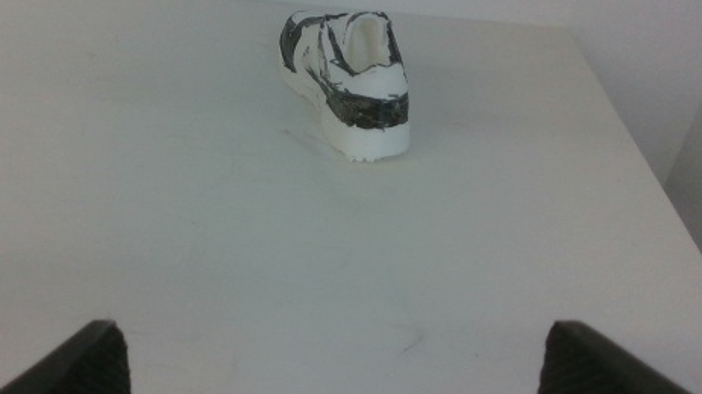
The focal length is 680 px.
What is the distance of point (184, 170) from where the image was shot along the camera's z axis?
1.288 ft

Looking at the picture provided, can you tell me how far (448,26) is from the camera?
2.000 ft

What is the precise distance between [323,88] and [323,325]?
15.8 cm

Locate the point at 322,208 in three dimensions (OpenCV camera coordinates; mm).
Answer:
(-16, 6, 381)

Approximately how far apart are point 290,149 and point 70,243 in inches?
5.72

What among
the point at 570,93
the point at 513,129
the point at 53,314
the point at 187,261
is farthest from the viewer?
the point at 570,93

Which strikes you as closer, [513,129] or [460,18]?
[513,129]

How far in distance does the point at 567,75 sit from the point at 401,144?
200 millimetres

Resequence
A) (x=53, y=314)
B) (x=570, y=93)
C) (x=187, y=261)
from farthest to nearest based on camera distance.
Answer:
(x=570, y=93) > (x=187, y=261) > (x=53, y=314)

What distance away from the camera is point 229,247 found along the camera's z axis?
34.6cm

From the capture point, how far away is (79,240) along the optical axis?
33.7 centimetres

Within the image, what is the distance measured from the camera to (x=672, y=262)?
38.3 centimetres

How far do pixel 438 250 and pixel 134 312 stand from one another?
15.8 centimetres

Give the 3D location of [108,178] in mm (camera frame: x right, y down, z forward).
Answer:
(-137, -11, 379)

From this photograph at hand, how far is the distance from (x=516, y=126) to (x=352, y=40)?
137 mm

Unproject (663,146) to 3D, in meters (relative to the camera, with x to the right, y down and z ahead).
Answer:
(0.310, -0.051, 0.711)

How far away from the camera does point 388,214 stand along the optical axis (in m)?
0.385

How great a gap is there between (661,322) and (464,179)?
13.1cm

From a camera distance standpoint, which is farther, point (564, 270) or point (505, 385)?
point (564, 270)

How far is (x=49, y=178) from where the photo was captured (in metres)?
0.373

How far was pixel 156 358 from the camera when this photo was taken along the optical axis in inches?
11.31

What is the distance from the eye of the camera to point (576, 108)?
0.514 m

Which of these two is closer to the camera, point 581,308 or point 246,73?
point 581,308
